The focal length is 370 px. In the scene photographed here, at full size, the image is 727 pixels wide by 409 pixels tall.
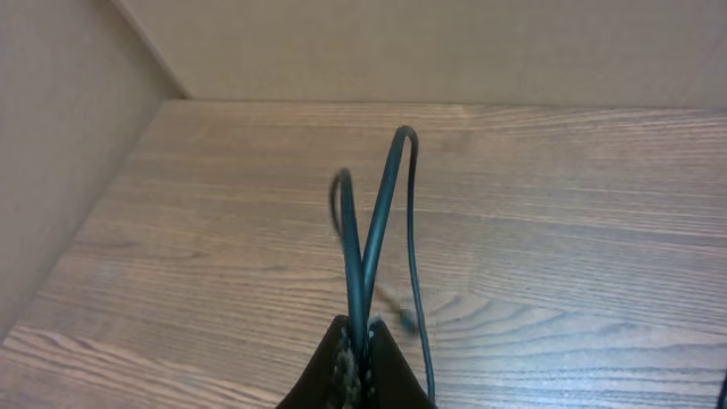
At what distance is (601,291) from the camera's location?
33.3 centimetres

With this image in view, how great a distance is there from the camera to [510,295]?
1.138 ft

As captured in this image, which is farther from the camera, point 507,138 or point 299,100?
point 299,100

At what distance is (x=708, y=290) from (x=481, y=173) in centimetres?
22.5

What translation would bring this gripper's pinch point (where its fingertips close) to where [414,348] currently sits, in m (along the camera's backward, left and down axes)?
(-0.245, -0.046, 0.098)

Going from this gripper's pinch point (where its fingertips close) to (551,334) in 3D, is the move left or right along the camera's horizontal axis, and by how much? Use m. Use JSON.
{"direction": "right", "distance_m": 0.165}

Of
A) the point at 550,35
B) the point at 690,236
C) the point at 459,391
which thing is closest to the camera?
the point at 459,391

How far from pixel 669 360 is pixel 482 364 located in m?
0.15

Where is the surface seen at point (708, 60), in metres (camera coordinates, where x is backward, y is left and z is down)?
(-0.365, -0.342, -0.144)

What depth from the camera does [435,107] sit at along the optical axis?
1.609 feet

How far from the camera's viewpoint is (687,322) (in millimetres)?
308

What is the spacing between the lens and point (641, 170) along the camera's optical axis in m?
0.39

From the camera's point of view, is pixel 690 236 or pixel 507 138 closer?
pixel 690 236

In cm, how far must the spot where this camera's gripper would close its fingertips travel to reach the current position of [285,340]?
30.1

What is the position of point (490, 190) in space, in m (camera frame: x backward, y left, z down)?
(-0.410, -0.139, -0.016)

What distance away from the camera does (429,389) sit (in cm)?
31.9

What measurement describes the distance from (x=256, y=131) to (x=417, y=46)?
0.26 m

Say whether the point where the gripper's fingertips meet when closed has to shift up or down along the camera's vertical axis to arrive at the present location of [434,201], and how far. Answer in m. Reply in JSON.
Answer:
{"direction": "up", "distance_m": 0.037}

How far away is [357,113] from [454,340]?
1.052 feet

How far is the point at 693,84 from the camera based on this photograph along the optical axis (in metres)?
0.39

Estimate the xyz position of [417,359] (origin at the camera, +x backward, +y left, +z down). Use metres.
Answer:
(-0.334, -0.047, 0.140)

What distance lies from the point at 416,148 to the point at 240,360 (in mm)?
305

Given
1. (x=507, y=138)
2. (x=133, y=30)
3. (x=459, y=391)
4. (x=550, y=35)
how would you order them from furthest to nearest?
(x=133, y=30), (x=507, y=138), (x=550, y=35), (x=459, y=391)

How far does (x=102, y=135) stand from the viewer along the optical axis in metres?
0.53

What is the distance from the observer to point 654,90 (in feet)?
1.32

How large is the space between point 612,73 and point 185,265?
53.2 cm
